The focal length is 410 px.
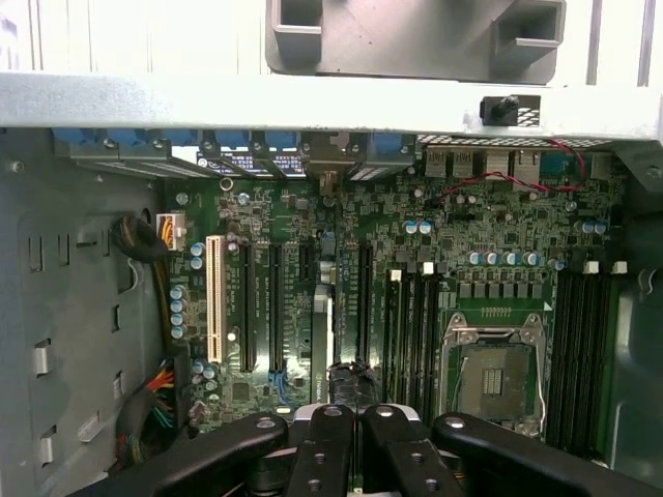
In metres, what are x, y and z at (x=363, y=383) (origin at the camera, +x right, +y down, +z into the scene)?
(0.011, 0.046, 0.144)

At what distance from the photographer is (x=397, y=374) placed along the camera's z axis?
0.291 m

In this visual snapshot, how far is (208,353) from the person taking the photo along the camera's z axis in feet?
0.898

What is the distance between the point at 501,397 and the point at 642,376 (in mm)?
92

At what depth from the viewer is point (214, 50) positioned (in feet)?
0.933

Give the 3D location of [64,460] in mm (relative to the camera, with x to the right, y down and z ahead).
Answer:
(-119, 92, 180)

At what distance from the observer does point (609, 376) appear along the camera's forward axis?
0.298 meters

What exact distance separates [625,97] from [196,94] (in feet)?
0.451

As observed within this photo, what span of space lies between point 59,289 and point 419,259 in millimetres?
209

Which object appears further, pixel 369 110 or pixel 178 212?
pixel 178 212

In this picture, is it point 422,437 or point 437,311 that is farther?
point 437,311

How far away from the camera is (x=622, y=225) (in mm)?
289

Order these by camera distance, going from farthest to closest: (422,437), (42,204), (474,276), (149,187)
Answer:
1. (474,276)
2. (149,187)
3. (42,204)
4. (422,437)

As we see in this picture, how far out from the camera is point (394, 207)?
282mm

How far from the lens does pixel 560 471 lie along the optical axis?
80 millimetres

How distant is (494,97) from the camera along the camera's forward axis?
130 millimetres

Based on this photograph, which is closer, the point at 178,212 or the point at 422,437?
the point at 422,437

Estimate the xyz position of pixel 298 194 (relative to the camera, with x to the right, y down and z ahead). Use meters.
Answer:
(-0.022, -0.040, 0.279)

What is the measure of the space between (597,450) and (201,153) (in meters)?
0.342

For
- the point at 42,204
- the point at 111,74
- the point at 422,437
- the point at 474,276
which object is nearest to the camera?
the point at 422,437

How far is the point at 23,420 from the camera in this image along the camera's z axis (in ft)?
0.507

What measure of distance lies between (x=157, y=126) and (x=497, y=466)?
0.133 m

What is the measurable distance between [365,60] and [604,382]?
0.293m
